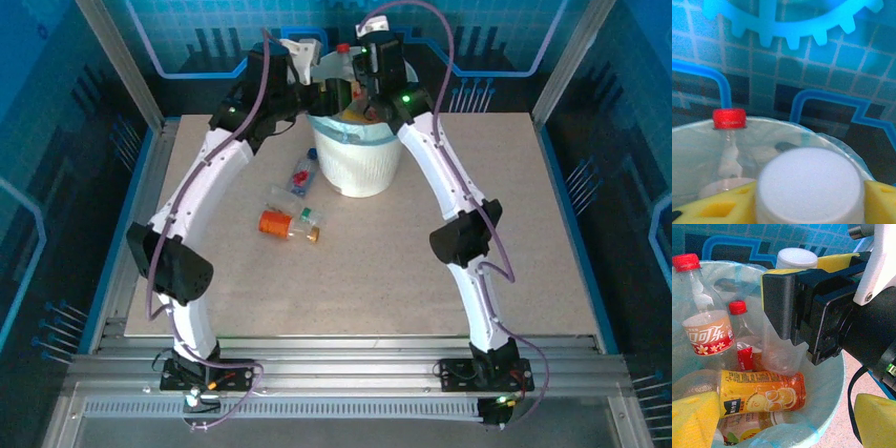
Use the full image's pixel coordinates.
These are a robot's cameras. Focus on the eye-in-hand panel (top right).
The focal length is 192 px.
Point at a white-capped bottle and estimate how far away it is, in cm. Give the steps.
Position in the image: (809, 186)
Endpoints: (756, 190), (864, 190)
Span in the image = 864 - 756 = 108 px
Real span ~ 4.0 cm
Distance from the camera = focal length * real span / span in the image = 192 * 4.0 / 108 = 7.1 cm
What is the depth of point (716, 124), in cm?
17.7
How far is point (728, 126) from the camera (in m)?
0.178
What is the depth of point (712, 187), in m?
0.203
